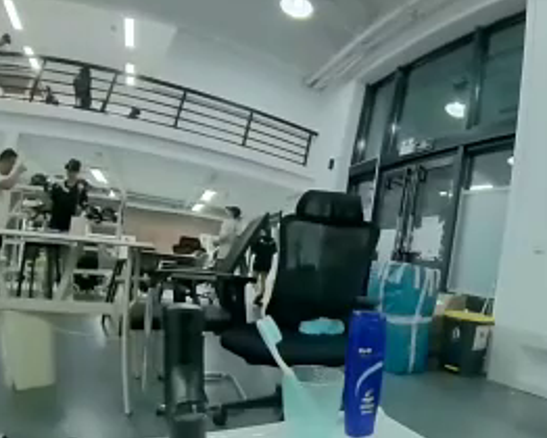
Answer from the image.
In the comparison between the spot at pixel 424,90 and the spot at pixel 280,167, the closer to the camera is the spot at pixel 424,90.
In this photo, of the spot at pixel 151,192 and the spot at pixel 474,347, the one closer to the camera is the spot at pixel 474,347.
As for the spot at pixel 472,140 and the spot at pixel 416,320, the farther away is the spot at pixel 472,140.
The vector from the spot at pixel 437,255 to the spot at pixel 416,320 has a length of 155 cm.
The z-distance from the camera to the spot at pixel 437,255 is 337 cm.
